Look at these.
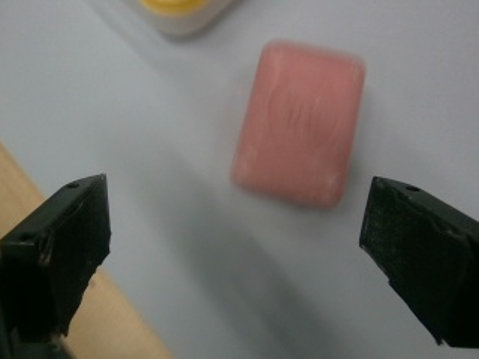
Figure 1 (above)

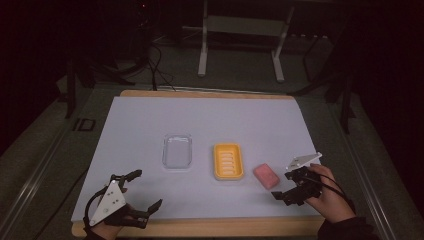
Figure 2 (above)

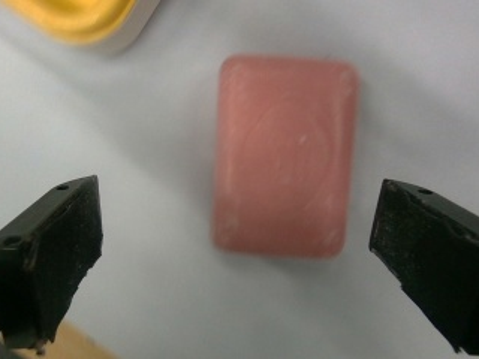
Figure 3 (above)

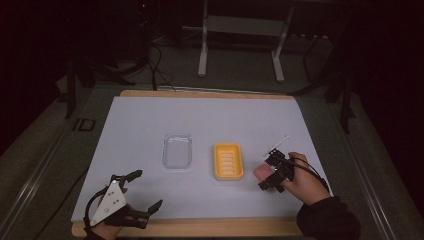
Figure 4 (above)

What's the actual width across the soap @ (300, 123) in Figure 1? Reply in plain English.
roughly 2.0 inches
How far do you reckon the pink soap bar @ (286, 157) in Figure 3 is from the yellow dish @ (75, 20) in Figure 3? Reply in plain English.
About 3.6 inches, straight-line.
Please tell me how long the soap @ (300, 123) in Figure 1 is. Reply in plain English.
I make the soap @ (300, 123) in Figure 1 about 3.1 inches.
